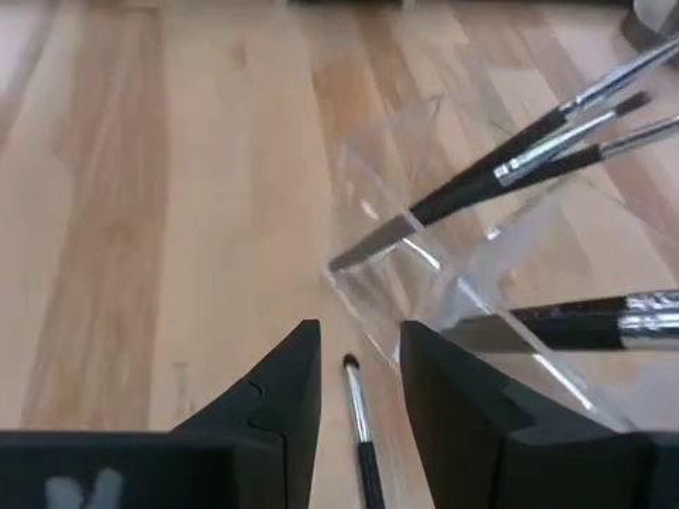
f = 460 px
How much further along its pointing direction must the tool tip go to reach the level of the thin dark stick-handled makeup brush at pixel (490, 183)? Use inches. around 2.9in
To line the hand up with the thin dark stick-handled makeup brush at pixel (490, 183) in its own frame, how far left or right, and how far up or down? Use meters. 0.053m to the right, 0.022m up
